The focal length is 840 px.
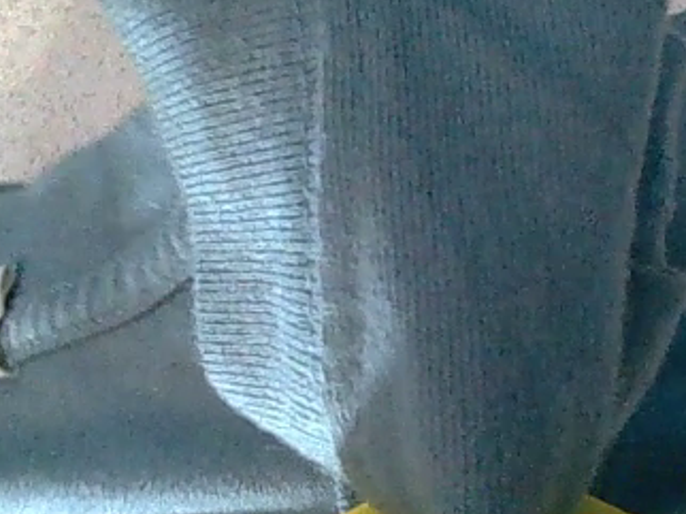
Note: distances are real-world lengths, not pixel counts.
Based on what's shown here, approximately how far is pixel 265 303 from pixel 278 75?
0.83 inches

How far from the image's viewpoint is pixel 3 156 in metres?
0.453

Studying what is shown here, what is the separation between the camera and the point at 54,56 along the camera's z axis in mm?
438

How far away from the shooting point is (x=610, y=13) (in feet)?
0.241

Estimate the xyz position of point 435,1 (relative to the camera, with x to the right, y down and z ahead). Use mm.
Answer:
(8, -23, 73)

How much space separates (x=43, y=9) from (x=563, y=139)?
0.440 meters

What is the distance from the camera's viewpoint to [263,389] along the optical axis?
8.3cm

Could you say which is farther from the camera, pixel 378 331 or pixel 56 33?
pixel 56 33

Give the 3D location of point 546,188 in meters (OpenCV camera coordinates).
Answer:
(0.017, -0.006, 0.070)

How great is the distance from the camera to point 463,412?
0.066m

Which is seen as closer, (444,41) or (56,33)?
(444,41)

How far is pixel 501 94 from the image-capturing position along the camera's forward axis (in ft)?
0.233

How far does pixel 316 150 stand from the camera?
7.3 cm

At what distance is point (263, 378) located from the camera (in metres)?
0.083

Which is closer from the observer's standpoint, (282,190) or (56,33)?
(282,190)

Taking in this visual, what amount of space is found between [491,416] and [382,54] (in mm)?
32

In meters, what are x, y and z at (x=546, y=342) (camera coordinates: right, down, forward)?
(0.017, 0.007, 0.067)

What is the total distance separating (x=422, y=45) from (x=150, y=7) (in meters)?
0.027

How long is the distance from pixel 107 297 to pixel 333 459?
6.3 cm

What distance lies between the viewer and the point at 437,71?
0.071 meters
